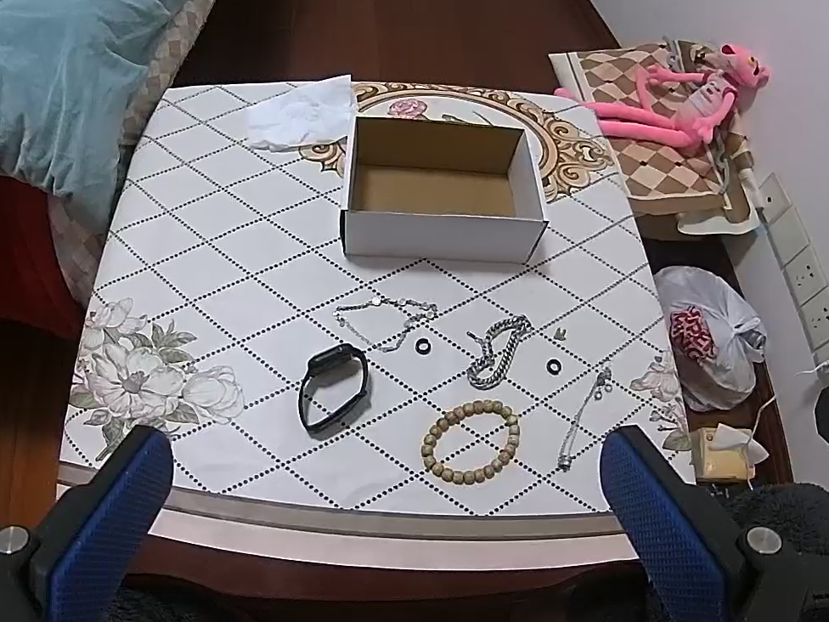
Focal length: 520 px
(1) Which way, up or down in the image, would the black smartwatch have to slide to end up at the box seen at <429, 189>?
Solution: Up.
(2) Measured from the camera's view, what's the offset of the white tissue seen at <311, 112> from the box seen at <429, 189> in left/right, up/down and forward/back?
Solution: Left by 132 mm, up by 99 mm and forward by 42 mm.
